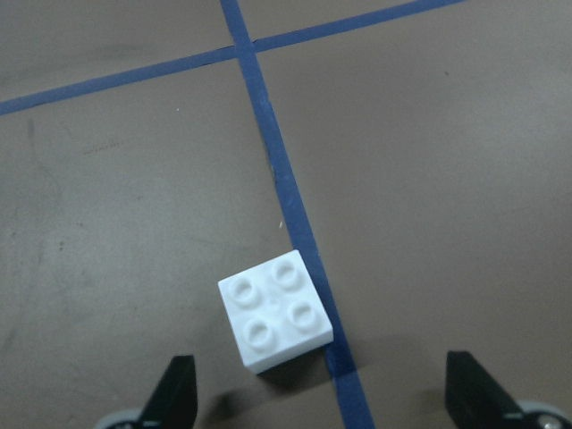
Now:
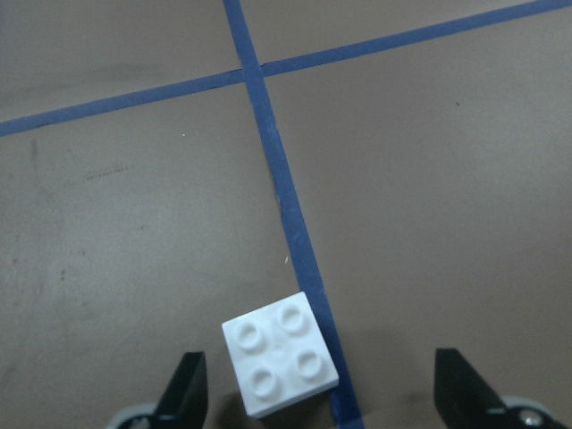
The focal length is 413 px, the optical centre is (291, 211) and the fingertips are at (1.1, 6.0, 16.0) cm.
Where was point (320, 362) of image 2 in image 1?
[315, 314]
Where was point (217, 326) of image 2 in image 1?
[214, 289]
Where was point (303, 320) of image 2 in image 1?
[297, 275]
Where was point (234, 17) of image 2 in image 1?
out of view
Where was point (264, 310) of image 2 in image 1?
[259, 267]
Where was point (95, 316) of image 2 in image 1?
[94, 283]
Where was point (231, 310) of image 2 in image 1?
[227, 272]
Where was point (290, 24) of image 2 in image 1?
[282, 2]
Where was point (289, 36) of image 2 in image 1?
[280, 13]
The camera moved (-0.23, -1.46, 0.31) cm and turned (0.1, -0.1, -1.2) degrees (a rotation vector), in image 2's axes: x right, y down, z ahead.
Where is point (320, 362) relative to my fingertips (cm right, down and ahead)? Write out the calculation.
Same point in image 1: (315, 314)
Lens distortion: small
With the camera's turn undone = (315, 314) rotated by (-0.1, 0.1, 1.2) degrees = (314, 315)
Shift in y = 315 - 362 = -47 px
Pixels from centre = 315 - 211 = 104 px
Depth = (focal length * move down - pixels from centre * move ahead) / shift = (413 * (-1.46) - 104 * 0.31) / (-47) = (-602.98 - 32.24) / (-47) = -635.22 / (-47) = 13.5 cm
Right of the camera = (x - centre x) * depth / focal length = (320 - 291) * 13.5 / 413 = 0.9 cm
Down from the camera = (y - centre y) * depth / focal length = (362 - 211) * 13.5 / 413 = 4.9 cm
Offset = (right, down, depth) - fingertips = (0.9, 4.9, 13.5) - (1.1, 6.0, 16.0) = (-0.2, -1.1, -2.5) cm
Would closing now pinch that exact spot? maybe
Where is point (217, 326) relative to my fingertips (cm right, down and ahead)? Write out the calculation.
Same point in image 1: (214, 289)
Lens distortion: small
With the camera's turn undone = (214, 289) rotated by (-0.1, 0.1, 1.2) degrees = (213, 288)
Shift in y = 288 - 326 = -38 px
Pixels from centre = 288 - 211 = 77 px
Depth = (focal length * move down - pixels from centre * move ahead) / shift = (413 * (-1.46) - 77 * 0.31) / (-38) = (-602.98 - 23.87) / (-38) = -626.85 / (-38) = 16.5 cm
Right of the camera = (x - centre x) * depth / focal length = (217 - 291) * 16.5 / 413 = -3.0 cm
Down from the camera = (y - centre y) * depth / focal length = (326 - 211) * 16.5 / 413 = 4.6 cm
Offset = (right, down, depth) - fingertips = (-3.0, 4.6, 16.5) - (1.1, 6.0, 16.0) = (-4.1, -1.4, 0.5) cm
Would closing now pinch that exact spot? maybe
